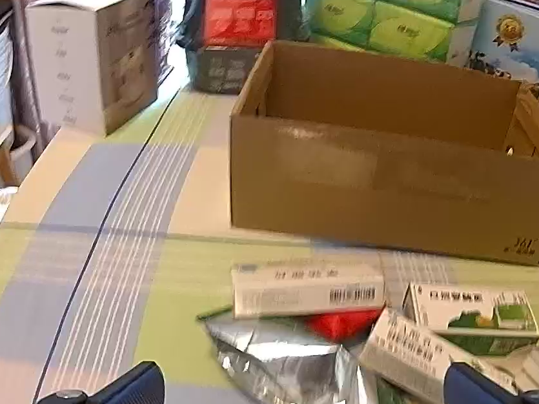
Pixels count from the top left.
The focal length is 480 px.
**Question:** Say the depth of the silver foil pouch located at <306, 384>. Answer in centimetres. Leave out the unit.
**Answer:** 32

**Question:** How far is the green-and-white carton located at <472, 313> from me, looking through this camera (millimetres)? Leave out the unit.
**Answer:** 389

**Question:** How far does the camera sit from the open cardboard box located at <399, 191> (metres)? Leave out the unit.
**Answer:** 0.44

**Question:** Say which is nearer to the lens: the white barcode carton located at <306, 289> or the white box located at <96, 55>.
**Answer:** white barcode carton

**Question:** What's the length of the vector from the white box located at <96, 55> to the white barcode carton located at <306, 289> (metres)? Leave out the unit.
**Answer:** 0.40

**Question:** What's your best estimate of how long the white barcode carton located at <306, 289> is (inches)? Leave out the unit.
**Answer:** 5

